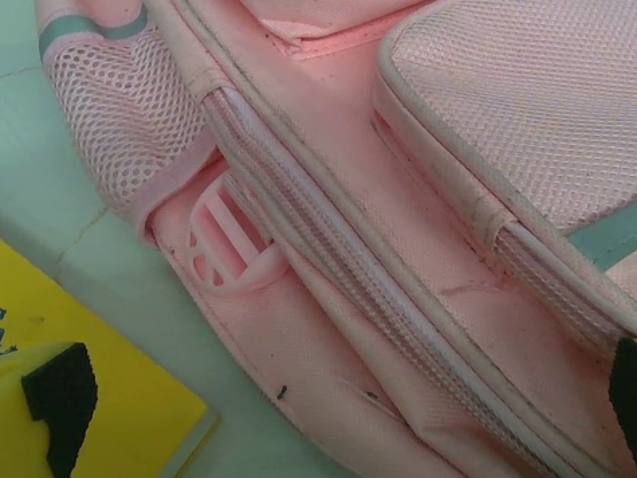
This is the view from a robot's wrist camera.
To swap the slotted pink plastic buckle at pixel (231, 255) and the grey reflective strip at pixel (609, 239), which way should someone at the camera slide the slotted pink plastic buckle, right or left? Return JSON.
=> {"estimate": "right"}
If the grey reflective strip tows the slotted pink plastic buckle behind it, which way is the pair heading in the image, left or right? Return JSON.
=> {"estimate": "right"}
